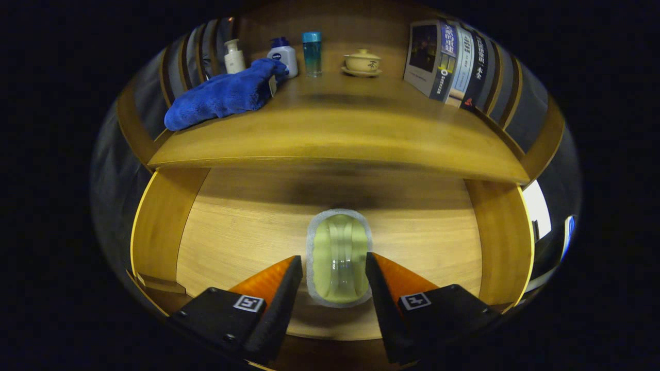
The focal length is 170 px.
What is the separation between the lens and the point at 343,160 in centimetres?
12.2

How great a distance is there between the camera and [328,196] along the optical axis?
8.47 inches

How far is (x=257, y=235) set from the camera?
19.0 cm

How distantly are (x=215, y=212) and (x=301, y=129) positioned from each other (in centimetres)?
19.2

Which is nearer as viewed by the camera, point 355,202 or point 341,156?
point 341,156

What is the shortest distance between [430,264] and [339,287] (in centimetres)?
11.8

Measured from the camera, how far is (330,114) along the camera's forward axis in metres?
0.16

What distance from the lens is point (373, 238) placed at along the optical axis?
186 mm

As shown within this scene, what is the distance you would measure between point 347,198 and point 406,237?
9.3 cm

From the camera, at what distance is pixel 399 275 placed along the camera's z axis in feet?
0.32

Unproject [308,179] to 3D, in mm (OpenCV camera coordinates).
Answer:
(-36, -21, 229)

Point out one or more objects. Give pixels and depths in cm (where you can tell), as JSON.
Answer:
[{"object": "saucer", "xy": [360, 73], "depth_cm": 25.6}, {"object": "blue towel", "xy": [224, 95], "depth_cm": 12.7}, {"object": "countertop", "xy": [361, 139], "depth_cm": 13.0}, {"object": "white pump bottle", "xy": [234, 57]}, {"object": "open drawer", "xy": [247, 232], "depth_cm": 19.1}, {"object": "blue-capped clear bottle", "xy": [311, 53]}]

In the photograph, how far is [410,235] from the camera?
0.19 metres

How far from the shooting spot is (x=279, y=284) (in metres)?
0.09

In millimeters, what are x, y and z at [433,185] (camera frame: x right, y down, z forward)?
(147, -11, 219)

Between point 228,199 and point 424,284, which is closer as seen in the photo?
point 424,284

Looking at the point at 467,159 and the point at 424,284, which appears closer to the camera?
the point at 424,284

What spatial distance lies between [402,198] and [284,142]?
16.5 cm
